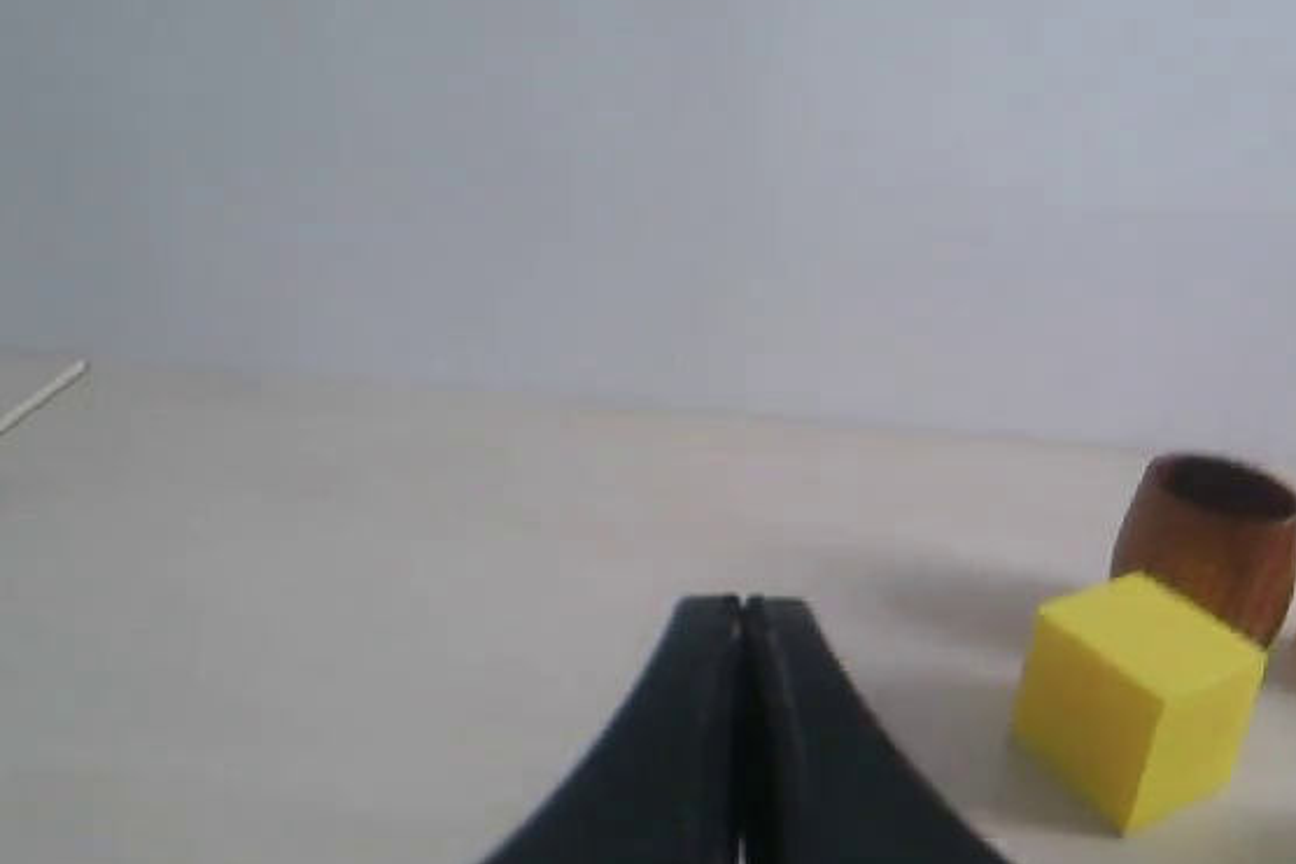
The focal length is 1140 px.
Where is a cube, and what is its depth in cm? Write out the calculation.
Position in the image: (1136, 695)
Endpoints: (1033, 636), (1232, 767)
Span in pixels = √((1232 - 1033)² + (767 - 636)²) = 238 px
Physical span ≈ 8.6 cm
Distance = focal length × physical span / span in pixels = 1140 × 8.6 / 238 = 41.2 cm
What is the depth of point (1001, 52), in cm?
61.1
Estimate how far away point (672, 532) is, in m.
0.57
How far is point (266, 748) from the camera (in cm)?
41.2
